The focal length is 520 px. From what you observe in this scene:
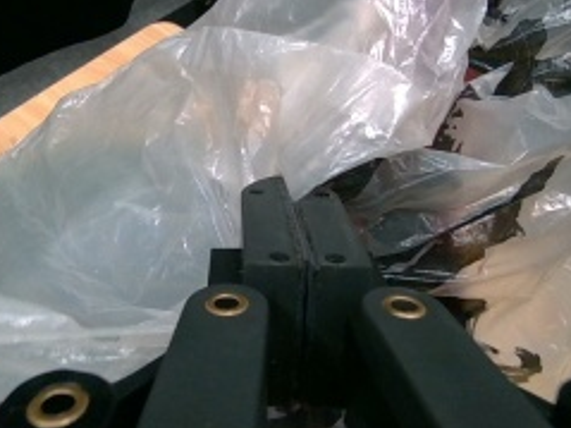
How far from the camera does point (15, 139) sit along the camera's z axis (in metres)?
0.487

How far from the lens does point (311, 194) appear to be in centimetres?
11.6

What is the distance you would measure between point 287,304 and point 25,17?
1206 millimetres

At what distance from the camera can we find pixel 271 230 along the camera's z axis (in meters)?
0.090

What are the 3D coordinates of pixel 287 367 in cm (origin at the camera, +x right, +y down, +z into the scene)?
(0.0, 2.4, 8.4)

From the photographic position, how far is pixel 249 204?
0.102 m

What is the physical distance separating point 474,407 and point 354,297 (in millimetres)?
28

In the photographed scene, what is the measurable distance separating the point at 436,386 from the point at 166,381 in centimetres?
2.9

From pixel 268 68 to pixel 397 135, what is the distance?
5.0 cm

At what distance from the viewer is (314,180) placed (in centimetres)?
13.7

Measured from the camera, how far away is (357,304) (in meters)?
0.076

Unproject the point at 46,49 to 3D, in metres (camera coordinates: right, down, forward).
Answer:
(-0.554, -0.382, 1.140)

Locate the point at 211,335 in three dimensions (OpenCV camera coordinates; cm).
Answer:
(-0.9, 1.5, 6.5)

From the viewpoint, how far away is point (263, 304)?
2.82 inches

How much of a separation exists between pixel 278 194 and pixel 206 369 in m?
0.056

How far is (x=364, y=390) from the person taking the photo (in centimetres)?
7.5

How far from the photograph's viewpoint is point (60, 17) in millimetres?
1130

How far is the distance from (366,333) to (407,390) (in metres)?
0.012
